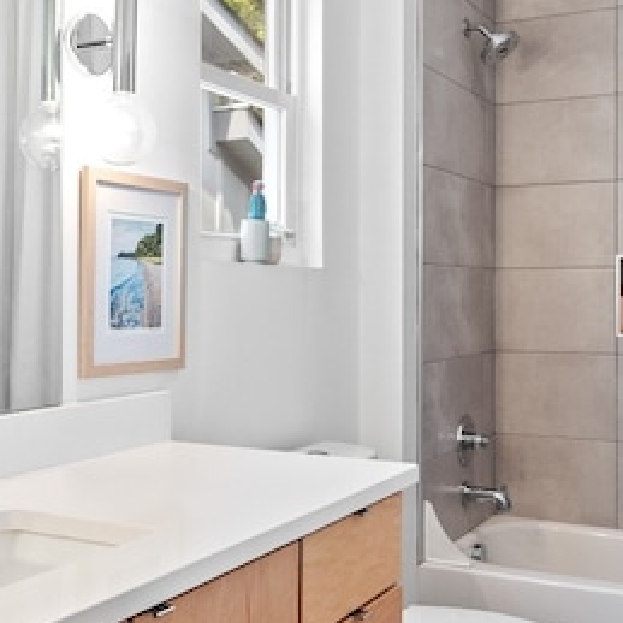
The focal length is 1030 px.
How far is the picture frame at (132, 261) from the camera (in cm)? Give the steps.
Endpoints: (130, 173), (128, 377)
Actual size: about 36.9 cm
Size in pixels = sqrt((130 - 128)^2 + (377 - 173)^2) = 204 px
Distance from the camera = focal length * actual size / size in pixels = 1030 * 36.9 / 204 = 186.3 cm
